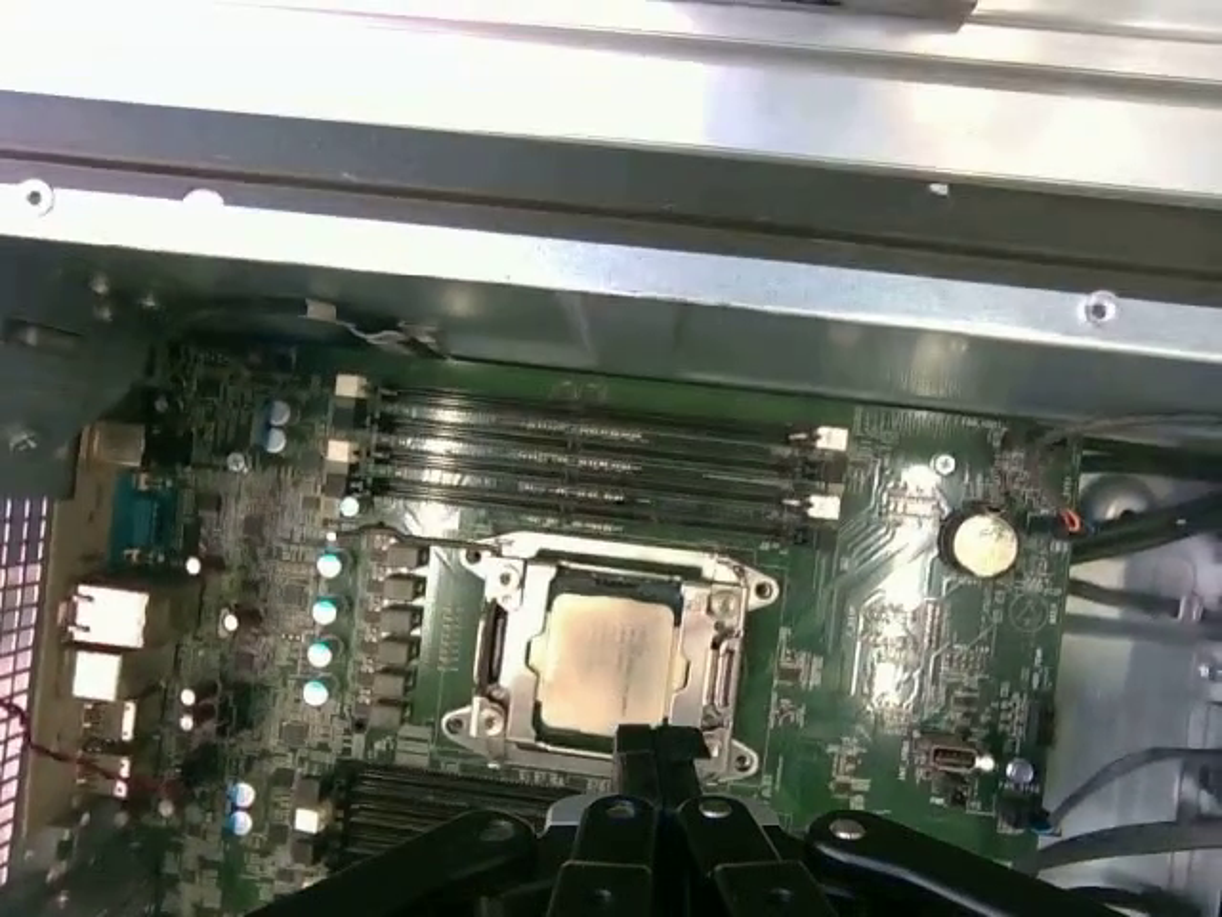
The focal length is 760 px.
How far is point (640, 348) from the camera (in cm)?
19.8
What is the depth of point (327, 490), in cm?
23.4
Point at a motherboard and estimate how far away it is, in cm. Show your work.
Pixel: (464, 568)
Edge pixels: (183, 631), (1060, 613)
Size in pixels = sqrt((1060 - 183)^2 + (631 - 613)^2) = 877 px
Real size ≈ 28.9 cm
Depth = focal length * real size / size in pixels = 760 * 28.9 / 877 = 25.0 cm
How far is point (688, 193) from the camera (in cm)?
9.6
